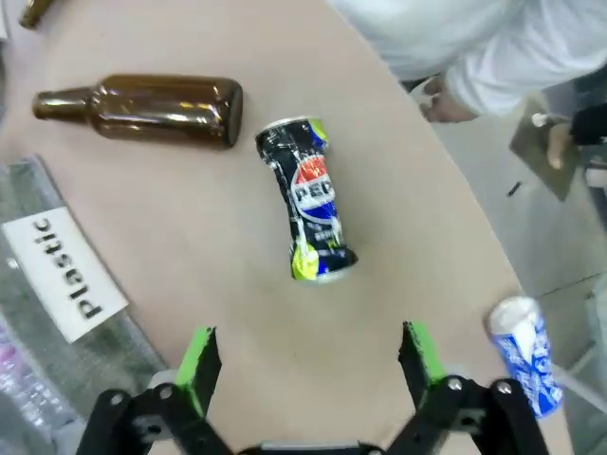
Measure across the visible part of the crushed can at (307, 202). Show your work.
True size ≈ 11.2 cm
Endpoints: (285, 119), (329, 279)
Size in the image = √((329 − 285)² + (279 − 119)²) = 166 px
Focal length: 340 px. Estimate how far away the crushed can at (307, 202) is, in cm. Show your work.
Depth = focal length × true size ÷ size in the image = 340 × 11.2 ÷ 166 = 22.9 cm
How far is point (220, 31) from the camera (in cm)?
26.5
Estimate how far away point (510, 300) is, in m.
0.271
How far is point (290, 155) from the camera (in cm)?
22.5
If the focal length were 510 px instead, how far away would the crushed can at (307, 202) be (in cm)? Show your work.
Depth = focal length × true size ÷ size in the image = 510 × 11.2 ÷ 166 = 34.4 cm
